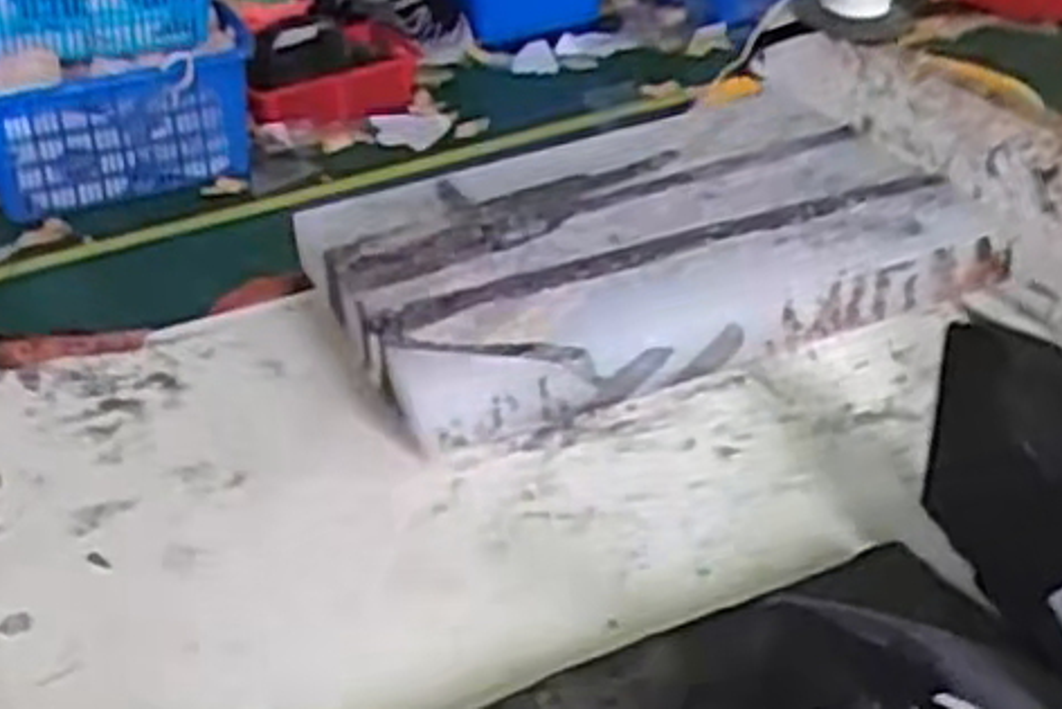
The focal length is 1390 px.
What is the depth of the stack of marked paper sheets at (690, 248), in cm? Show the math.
Edges: (348, 342), (951, 186)
Real span ≈ 31.7 cm
Span in pixels = √((951 − 348)² + (342 − 186)²) = 623 px
Distance = focal length × real span / span in pixels = 1390 × 31.7 / 623 = 70.7 cm
